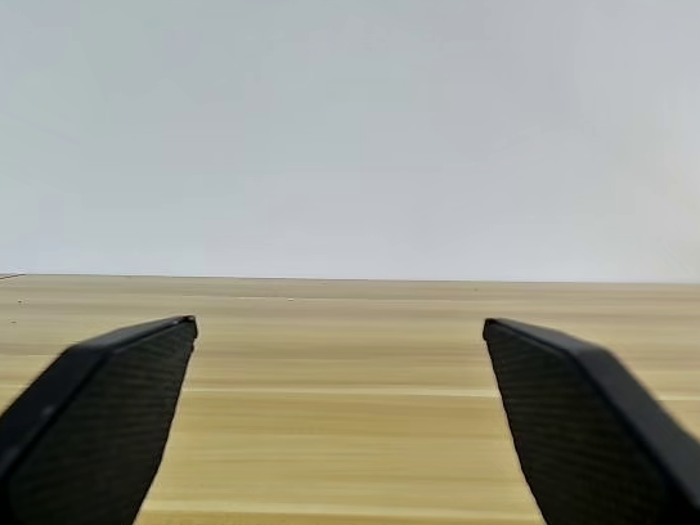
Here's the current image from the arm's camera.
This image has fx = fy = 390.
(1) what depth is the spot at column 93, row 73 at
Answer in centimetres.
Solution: 54.5 cm
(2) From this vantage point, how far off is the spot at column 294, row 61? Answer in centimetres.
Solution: 54.8 cm
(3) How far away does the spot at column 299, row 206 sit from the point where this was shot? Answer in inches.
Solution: 23.2 in
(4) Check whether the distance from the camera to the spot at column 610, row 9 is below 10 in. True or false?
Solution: False
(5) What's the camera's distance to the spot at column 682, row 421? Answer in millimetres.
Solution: 272 mm
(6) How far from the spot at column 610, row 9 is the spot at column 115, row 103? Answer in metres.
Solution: 0.691 m
